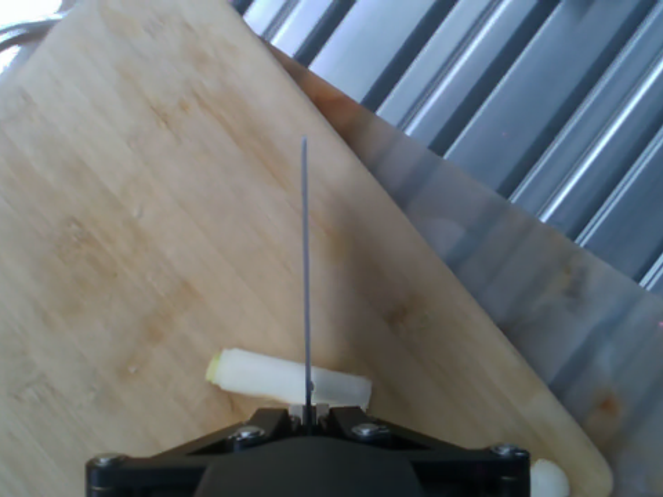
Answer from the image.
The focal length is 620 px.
- Give the depth of the spot at pixel (612, 163) relative to the camera.
A) 31.2 cm
B) 15.4 cm
- A
- Distance, the spot at pixel (118, 192) to the spot at pixel (78, 363)?
A) 17.1 cm
B) 8.3 cm
- B
- Depth to the spot at pixel (118, 192), please.
A) 53.9 cm
B) 28.9 cm
- B
- Please report the distance between the lens and the spot at pixel (78, 363).
A) 287.0 cm
B) 134.2 cm
C) 62.8 cm
D) 29.4 cm
- D
- Could you check which is nearer to the camera, the spot at pixel (165, 476) or the spot at pixel (579, 144)?
A) the spot at pixel (165, 476)
B) the spot at pixel (579, 144)
- A
- Depth of the spot at pixel (573, 262) from the viewer?
A) 16.0 cm
B) 31.3 cm
C) 61.2 cm
D) 8.2 cm
- B
- Between the spot at pixel (573, 262) and the spot at pixel (612, 163), how far is it?
A) 5.3 cm
B) 1.5 cm
C) 2.8 cm
- A
